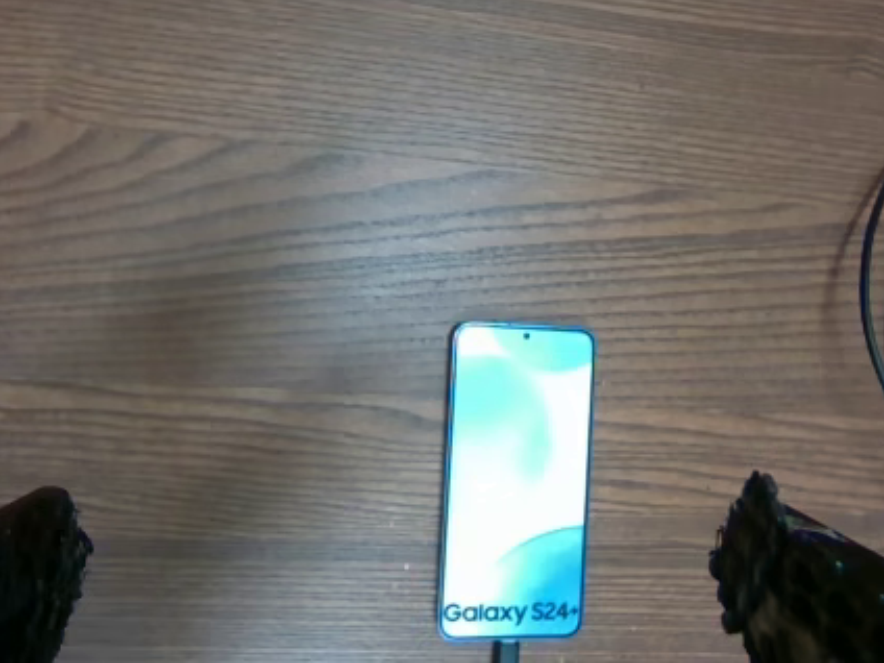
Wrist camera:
What distance along the pointing axis separates the jaws from the phone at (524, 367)?
22.1 centimeters.
For alignment with the phone, what lateral step should the arm take?
5.7 centimeters to the right.
